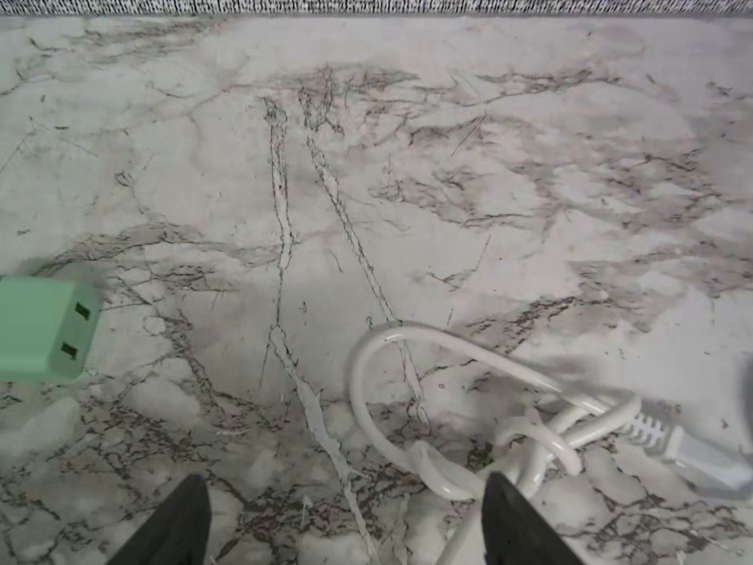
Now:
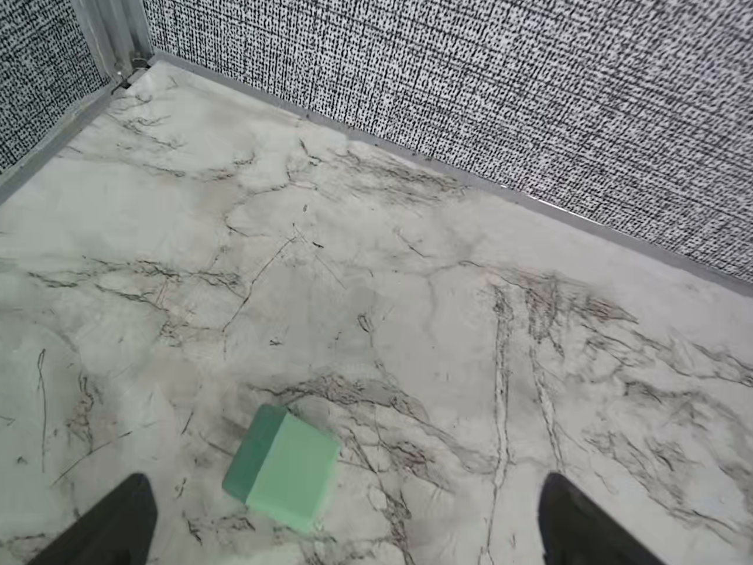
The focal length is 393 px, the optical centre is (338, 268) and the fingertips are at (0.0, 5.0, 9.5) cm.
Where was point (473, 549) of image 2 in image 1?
[263, 329]
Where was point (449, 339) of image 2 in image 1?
[220, 161]
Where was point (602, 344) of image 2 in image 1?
[384, 109]
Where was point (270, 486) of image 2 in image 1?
out of view
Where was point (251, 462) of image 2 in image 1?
out of view
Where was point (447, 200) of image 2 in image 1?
[204, 38]
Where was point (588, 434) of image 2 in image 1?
[374, 190]
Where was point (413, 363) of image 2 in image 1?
[181, 196]
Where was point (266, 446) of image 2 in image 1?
out of view
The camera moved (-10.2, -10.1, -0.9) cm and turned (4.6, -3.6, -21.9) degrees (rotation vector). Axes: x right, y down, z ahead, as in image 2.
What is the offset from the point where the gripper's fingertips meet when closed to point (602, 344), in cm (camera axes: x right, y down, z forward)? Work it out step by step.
In image 1: (384, 109)
Lens distortion: small, but non-square pixels can throw off triangulation
Depth ~ 25.9 cm
Right of the camera ~ 17.4 cm
Down from the camera ~ 4.6 cm
From the fingertips = (right, down, depth) - fingertips = (17.4, 4.6, 25.9) - (0.0, 5.0, 9.5) = (17.4, -0.4, 16.4) cm
If I closed now, would that point be between the fingertips? no
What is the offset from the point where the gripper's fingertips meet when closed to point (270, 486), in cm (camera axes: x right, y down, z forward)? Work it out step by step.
In image 1: out of view, so can't triangulate
Depth ~ 17.5 cm
Right of the camera ~ -3.0 cm
Down from the camera ~ 9.1 cm
From the fingertips = (right, down, depth) - fingertips = (-3.0, 9.1, 17.5) - (0.0, 5.0, 9.5) = (-3.0, 4.1, 8.0) cm
If I closed now, would that point be between the fingertips? no
